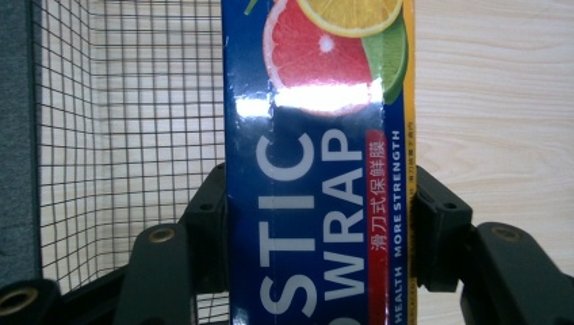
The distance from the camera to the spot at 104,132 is 25.2cm.
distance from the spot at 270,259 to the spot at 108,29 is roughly 27.3cm
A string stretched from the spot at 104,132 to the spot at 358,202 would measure 25.3cm.
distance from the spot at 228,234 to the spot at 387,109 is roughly 5.1cm
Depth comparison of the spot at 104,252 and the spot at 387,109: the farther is the spot at 104,252.
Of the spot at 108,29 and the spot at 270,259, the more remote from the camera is the spot at 108,29.
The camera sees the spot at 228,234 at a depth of 7.5cm.
